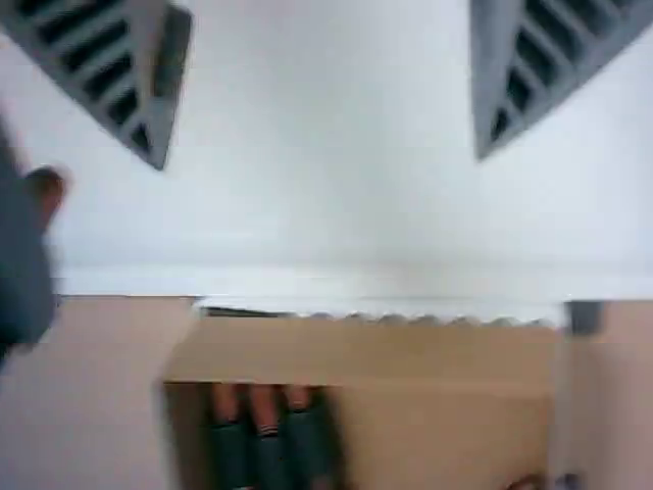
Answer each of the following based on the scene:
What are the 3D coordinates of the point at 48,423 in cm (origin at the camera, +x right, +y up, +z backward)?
(-15.8, -10.9, -27.5)

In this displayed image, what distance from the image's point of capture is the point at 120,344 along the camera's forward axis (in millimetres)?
293

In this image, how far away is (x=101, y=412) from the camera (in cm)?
28.2

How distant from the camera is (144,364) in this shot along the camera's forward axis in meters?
0.29

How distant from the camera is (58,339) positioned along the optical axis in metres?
0.29

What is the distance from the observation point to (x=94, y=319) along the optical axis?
295 millimetres

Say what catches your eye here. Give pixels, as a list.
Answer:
- box wall (408,352)

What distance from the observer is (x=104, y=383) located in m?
0.29

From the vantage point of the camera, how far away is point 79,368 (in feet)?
0.94

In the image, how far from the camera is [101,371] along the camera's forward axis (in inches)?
11.36
